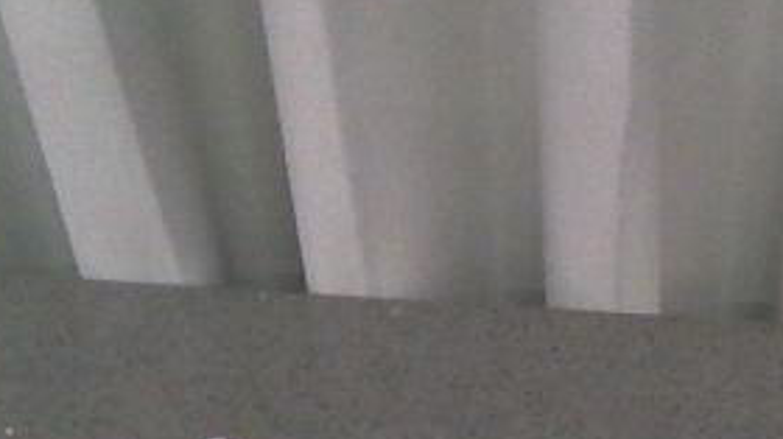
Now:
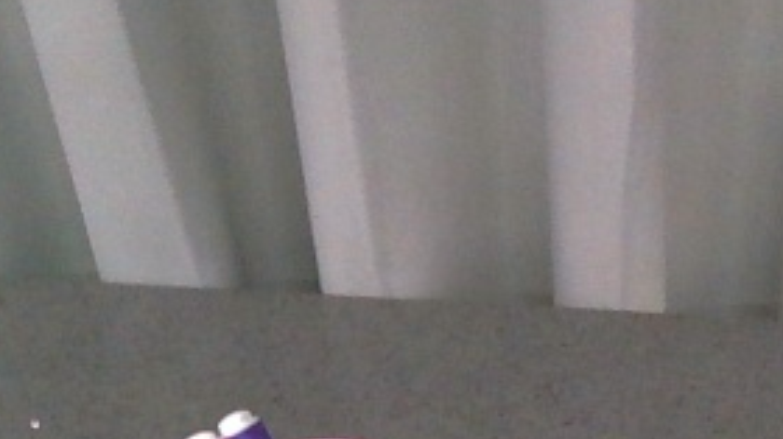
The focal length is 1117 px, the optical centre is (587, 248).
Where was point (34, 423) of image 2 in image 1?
[10, 430]
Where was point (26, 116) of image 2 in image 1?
[1, 107]
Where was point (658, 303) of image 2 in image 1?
[653, 304]
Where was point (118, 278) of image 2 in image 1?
[98, 274]
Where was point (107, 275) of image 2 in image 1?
[86, 271]
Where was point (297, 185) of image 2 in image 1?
[282, 180]
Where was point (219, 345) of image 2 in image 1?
[201, 347]
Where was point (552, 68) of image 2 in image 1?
[544, 64]
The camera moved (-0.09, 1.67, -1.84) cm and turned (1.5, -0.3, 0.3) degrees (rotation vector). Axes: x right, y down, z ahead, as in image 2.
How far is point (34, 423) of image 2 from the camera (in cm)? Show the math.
In image 1: (10, 430)
Lens distortion: small
With the camera's turn undone = (10, 430) rotated by (-1.5, 0.3, -0.3) degrees = (16, 463)
Disparity in y = 463 - 423 = 40 px
Pixels from centre = 463 - 248 = 215 px
Depth = (focal length * move down - pixels from centre * move ahead) / disparity = (1117 * 1.67 - 215 * (-1.84)) / 40 = (1865.39 - (-395.6)) / 40 = 2260.99 / 40 = 56.5 cm
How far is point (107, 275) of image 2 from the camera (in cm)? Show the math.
In image 1: (86, 271)
Lens distortion: small
With the camera's turn undone = (86, 271) rotated by (-1.5, 0.3, -0.3) degrees = (93, 303)
Disparity in y = 303 - 275 = 28 px
Pixels from centre = 303 - 248 = 55 px
Depth = (focal length * move down - pixels from centre * move ahead) / disparity = (1117 * 1.67 - 55 * (-1.84)) / 28 = (1865.39 - (-101.2)) / 28 = 1966.59 / 28 = 70.2 cm
